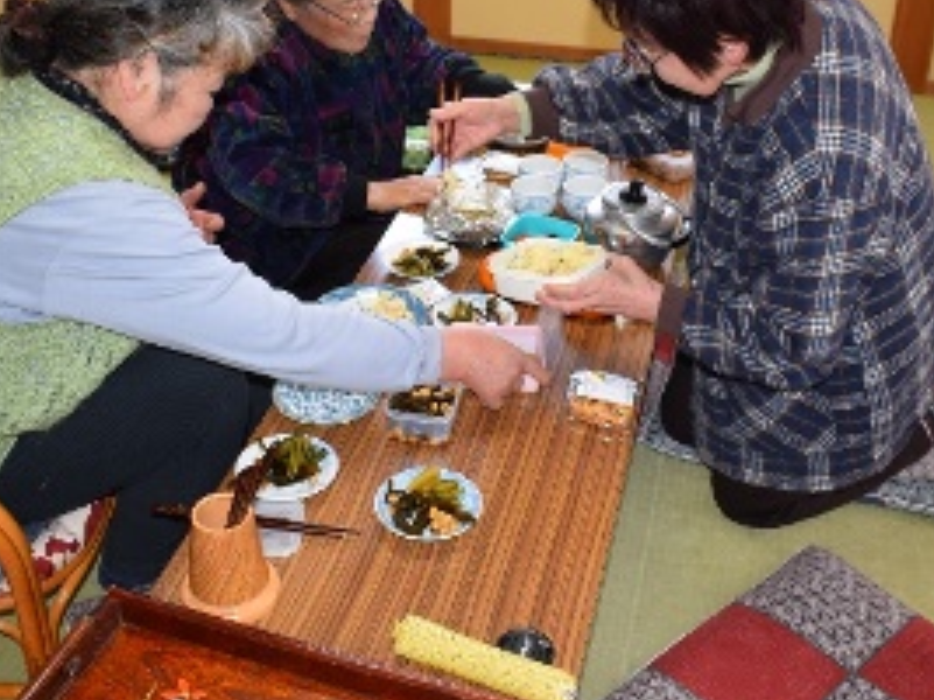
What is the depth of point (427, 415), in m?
1.806
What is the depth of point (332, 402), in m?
1.851
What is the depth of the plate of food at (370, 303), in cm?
205.5
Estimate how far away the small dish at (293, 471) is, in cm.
169.9
